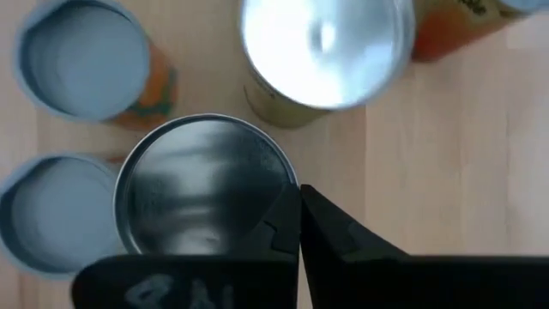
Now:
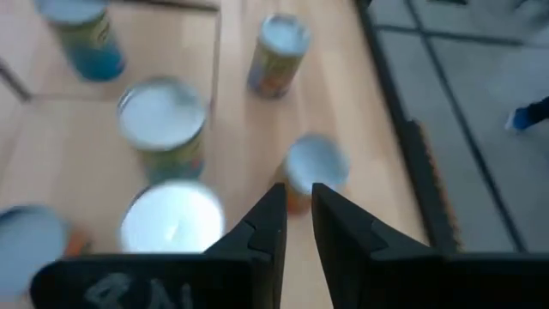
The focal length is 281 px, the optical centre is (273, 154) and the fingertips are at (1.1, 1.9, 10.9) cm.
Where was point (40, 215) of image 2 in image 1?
[117, 16]
